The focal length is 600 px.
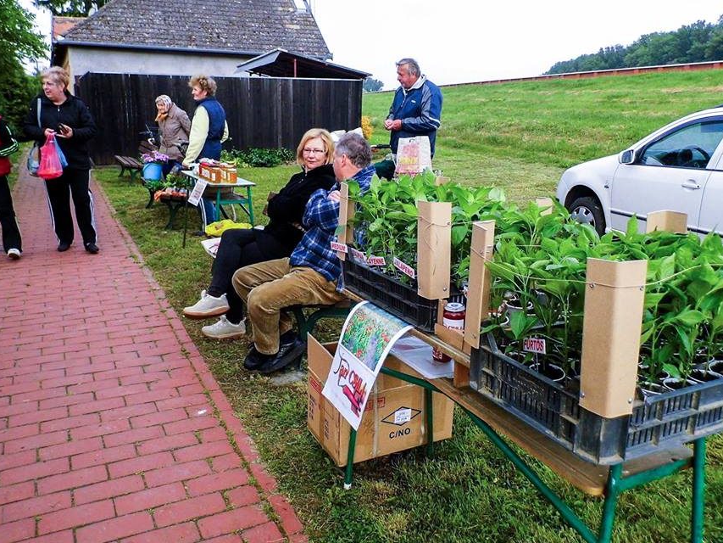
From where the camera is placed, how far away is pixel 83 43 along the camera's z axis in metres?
17.1

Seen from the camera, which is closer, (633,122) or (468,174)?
(468,174)

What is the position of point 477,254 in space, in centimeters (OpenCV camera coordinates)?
(37, -5, 189)

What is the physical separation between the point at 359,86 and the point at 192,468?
15117 millimetres

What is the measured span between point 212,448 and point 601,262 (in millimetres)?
2362

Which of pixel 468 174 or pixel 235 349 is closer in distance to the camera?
pixel 235 349

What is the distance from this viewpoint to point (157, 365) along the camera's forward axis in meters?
4.11

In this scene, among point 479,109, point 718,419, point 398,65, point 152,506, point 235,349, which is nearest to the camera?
point 718,419

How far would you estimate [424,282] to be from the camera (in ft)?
7.38

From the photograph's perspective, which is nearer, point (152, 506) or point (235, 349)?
point (152, 506)

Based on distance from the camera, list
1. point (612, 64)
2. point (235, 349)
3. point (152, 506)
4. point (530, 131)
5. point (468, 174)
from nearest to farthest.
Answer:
point (152, 506)
point (235, 349)
point (468, 174)
point (530, 131)
point (612, 64)

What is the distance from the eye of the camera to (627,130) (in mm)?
17961

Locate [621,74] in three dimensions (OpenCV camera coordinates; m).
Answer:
(14.50, -10.99, 33.61)

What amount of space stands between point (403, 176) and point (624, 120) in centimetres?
1945

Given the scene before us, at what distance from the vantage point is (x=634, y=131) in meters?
17.6

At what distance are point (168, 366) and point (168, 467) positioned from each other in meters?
1.22

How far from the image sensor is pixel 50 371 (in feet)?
13.0

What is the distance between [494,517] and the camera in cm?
264

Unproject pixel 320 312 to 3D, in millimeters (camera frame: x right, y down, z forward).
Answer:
(-260, 262, 3796)

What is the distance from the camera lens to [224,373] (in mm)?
3992

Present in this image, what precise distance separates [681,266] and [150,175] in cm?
786

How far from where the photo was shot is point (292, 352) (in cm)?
403

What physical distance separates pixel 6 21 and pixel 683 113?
20.0 m
